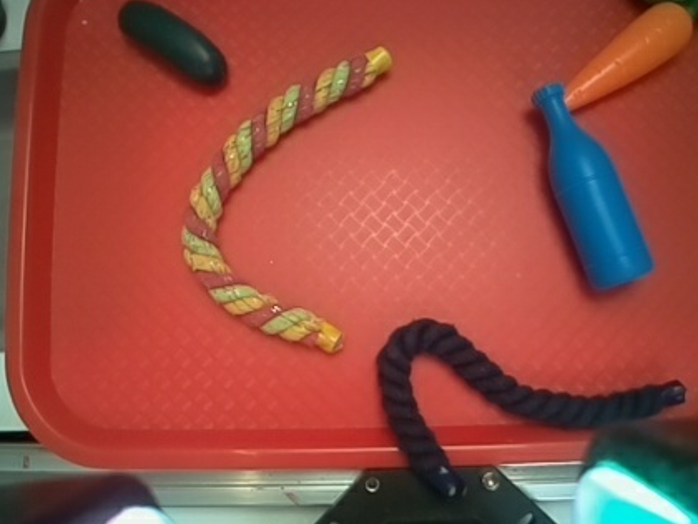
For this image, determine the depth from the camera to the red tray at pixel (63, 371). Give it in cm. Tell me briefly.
About 27.7 cm.
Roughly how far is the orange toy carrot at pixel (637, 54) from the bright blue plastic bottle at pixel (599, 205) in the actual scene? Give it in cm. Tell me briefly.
They're about 9.1 cm apart.
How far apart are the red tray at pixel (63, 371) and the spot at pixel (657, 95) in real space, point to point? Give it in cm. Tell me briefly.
34.3 cm or so.
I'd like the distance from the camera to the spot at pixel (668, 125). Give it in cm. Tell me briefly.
The spot at pixel (668, 125) sits about 28.5 cm away.
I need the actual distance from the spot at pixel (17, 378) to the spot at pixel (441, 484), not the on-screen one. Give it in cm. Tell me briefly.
The distance is about 21.0 cm.
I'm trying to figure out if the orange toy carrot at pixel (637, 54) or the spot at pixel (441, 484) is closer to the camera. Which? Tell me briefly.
The spot at pixel (441, 484) sits closer.
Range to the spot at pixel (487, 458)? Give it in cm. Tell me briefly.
The spot at pixel (487, 458) sits about 25.1 cm away.
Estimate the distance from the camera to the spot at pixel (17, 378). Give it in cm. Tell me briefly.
The spot at pixel (17, 378) sits about 26.5 cm away.
